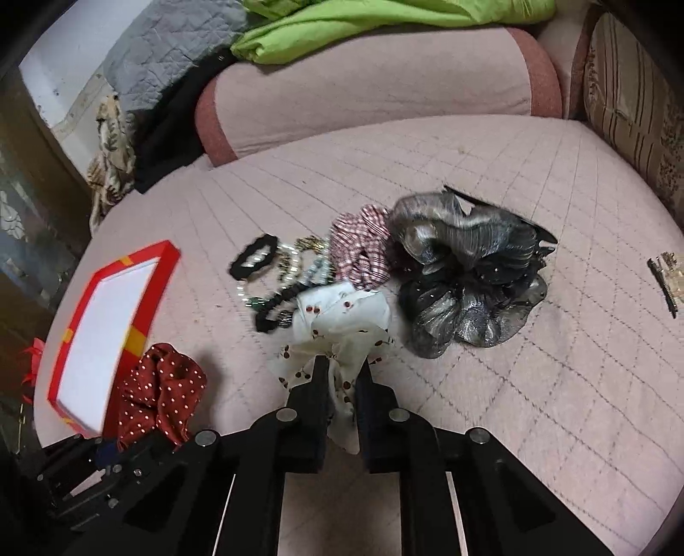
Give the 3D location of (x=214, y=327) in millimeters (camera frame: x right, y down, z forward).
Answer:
(-111, 29, 218)

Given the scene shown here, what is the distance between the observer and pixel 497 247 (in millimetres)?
103

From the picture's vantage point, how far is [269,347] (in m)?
0.19

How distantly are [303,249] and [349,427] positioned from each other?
6.78 inches

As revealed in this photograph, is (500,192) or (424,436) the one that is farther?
(500,192)

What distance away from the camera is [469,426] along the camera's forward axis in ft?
0.41

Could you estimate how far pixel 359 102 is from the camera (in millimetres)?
376

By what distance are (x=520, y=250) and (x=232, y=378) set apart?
0.21 meters

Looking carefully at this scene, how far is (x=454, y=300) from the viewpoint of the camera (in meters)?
0.14

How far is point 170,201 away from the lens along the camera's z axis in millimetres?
446

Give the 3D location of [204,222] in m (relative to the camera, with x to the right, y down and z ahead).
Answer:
(-0.190, -0.104, 0.332)

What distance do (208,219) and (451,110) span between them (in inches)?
17.73

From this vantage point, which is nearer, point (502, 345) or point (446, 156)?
point (502, 345)

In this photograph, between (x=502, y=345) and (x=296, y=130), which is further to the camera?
(x=296, y=130)

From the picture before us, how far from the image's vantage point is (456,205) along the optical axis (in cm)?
11.5

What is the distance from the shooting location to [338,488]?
0.12 metres

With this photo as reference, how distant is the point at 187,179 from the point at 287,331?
0.51 meters
